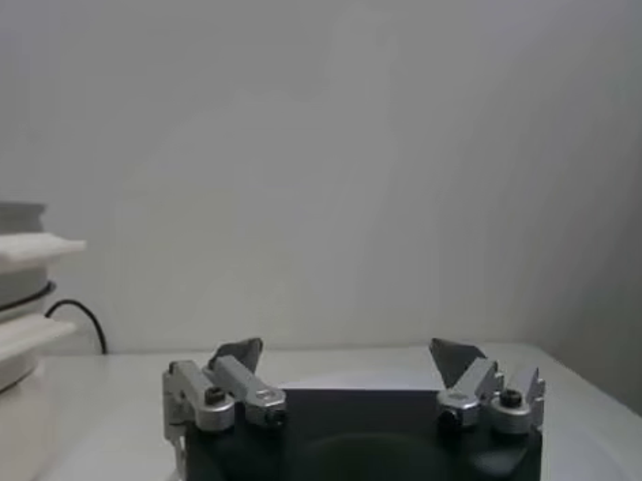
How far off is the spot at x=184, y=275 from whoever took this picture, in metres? Approximately 0.650 m.
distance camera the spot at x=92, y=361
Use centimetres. Approximately 62.9 cm.
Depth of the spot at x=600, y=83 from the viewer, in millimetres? Approximately 626 mm.
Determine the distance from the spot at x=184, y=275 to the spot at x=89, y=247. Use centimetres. Approximately 14.4 cm.
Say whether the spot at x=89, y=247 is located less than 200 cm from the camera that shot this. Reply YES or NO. YES.
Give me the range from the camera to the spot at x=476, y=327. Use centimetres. Approximately 65.9 cm.
